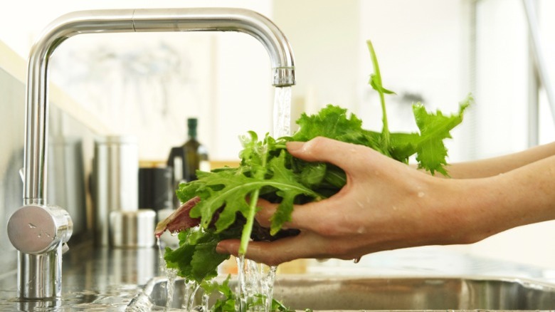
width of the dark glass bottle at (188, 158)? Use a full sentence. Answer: Width-wise, the dark glass bottle at (188, 158) comes in at 0.08 m.
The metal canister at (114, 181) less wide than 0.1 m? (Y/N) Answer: Y
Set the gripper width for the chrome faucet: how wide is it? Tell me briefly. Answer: For the chrome faucet, the width is 0.25 m.
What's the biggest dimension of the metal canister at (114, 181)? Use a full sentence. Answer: The estimate for the length of the metal canister at (114, 181) is 0.19 m.
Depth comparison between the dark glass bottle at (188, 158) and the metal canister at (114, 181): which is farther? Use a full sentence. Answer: Depth comparison of the dark glass bottle at (188, 158) and the metal canister at (114, 181): the farther is the dark glass bottle.
